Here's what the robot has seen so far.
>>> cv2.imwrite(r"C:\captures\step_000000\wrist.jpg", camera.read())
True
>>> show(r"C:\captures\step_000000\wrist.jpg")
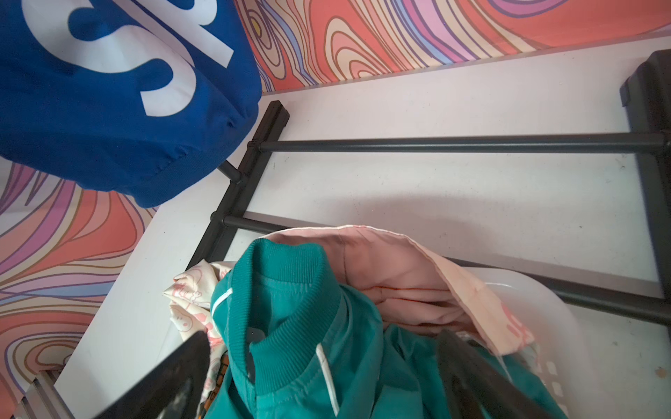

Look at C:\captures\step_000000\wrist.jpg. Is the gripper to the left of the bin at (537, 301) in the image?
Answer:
yep
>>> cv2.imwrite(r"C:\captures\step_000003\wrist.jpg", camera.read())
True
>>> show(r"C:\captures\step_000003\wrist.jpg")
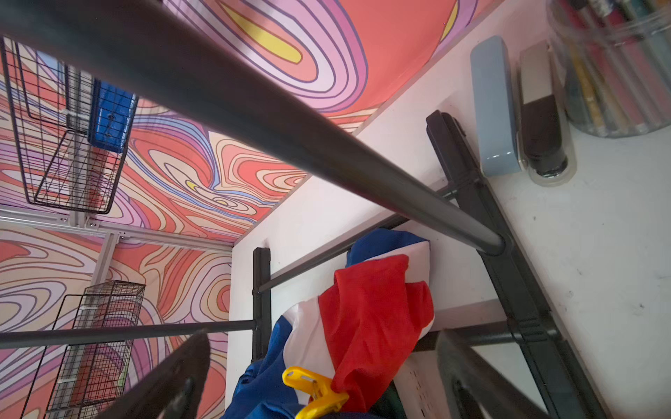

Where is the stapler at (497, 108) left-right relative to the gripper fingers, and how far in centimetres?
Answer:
19.5 right
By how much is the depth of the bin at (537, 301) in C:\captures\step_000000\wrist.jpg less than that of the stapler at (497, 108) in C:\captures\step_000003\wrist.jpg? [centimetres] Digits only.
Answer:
11.1
